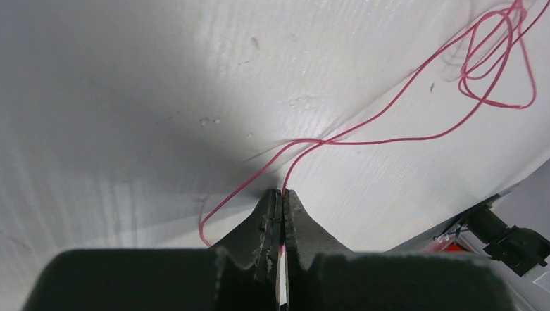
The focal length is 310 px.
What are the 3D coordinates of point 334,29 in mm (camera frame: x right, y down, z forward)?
(20, -41, 99)

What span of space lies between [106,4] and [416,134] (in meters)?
0.174

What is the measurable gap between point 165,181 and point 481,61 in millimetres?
173

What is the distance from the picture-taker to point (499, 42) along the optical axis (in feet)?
0.526

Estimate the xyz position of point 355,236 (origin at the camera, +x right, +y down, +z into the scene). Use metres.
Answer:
(0.075, 0.074, 0.278)

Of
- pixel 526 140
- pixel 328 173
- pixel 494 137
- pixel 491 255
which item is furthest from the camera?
pixel 491 255

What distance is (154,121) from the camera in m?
0.090

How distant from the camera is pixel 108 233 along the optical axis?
11.3cm

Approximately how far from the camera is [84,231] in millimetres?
107

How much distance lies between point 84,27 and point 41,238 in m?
0.073

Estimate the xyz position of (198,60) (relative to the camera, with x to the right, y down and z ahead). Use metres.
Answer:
(-0.021, -0.026, 0.084)

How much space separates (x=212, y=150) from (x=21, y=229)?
0.201ft

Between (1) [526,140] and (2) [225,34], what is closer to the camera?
(2) [225,34]

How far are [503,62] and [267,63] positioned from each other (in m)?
0.167

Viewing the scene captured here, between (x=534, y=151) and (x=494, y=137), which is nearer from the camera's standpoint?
(x=494, y=137)

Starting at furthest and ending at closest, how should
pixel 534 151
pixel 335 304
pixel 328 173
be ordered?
pixel 534 151 → pixel 328 173 → pixel 335 304

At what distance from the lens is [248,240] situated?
0.083m

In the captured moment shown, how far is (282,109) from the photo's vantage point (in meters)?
0.113

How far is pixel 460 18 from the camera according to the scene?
0.128 metres

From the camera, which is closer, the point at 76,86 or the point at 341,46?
the point at 76,86

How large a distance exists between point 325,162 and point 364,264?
126 mm

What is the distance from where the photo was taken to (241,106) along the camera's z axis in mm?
103

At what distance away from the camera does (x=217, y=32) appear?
81 millimetres
